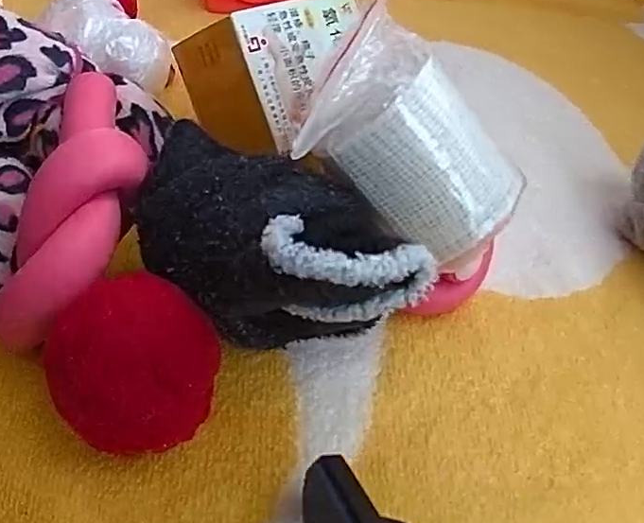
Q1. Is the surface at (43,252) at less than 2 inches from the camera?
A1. No.

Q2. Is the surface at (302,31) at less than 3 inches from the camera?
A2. No.

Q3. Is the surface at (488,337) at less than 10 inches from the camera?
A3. Yes.

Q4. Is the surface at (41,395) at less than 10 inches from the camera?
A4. Yes.

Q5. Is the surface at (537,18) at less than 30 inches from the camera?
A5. Yes.

